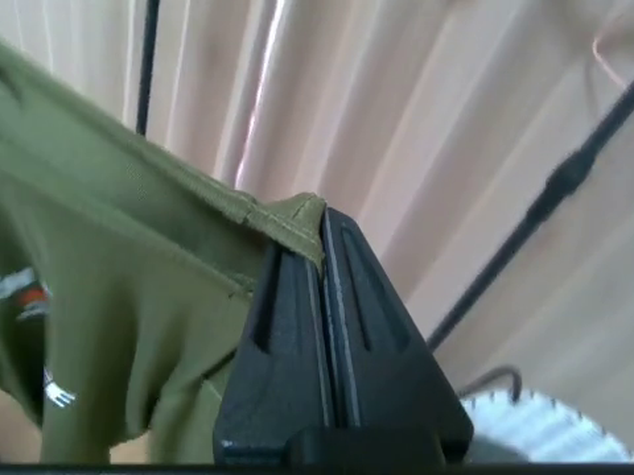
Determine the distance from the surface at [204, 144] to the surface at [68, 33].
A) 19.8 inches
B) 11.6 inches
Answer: A
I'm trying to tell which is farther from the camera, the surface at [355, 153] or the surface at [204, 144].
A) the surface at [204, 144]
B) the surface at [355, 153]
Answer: A
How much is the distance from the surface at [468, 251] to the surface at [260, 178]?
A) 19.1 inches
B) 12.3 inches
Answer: A
